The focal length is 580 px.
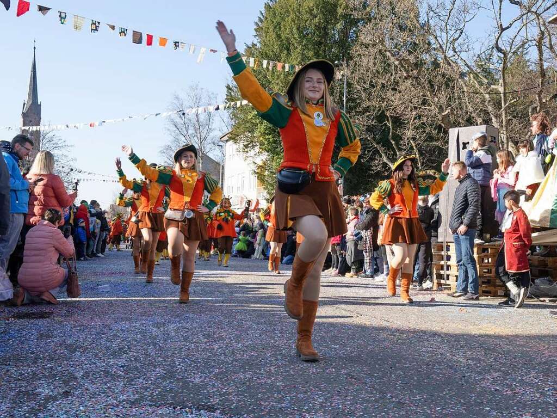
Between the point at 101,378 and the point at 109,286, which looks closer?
the point at 101,378

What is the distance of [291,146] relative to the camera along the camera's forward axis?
445 centimetres

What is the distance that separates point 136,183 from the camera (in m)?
10.8

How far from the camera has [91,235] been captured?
20625 mm

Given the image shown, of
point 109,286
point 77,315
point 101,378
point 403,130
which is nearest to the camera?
point 101,378

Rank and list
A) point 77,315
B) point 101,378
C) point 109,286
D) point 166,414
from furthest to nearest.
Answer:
1. point 109,286
2. point 77,315
3. point 101,378
4. point 166,414

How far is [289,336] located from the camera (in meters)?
5.12

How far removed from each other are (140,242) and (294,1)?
1011 inches

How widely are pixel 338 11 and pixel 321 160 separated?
32.2m

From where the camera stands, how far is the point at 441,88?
83.4 feet

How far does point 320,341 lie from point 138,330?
65.4 inches

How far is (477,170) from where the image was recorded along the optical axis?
10.5 metres

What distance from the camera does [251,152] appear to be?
4341cm

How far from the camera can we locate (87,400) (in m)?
3.07

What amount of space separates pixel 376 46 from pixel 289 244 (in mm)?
12525

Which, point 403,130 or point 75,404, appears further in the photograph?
point 403,130

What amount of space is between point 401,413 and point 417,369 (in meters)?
1.01

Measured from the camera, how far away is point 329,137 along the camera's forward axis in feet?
15.0

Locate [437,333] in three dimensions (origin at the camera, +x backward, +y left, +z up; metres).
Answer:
(-5.47, -1.50, -1.18)

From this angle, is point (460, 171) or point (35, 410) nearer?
point (35, 410)

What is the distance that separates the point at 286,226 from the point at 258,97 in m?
0.99

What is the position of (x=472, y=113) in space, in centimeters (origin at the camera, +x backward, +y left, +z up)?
(-2516, -846, 415)

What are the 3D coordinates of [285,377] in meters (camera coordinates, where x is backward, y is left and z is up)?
(-3.63, -0.05, -1.06)
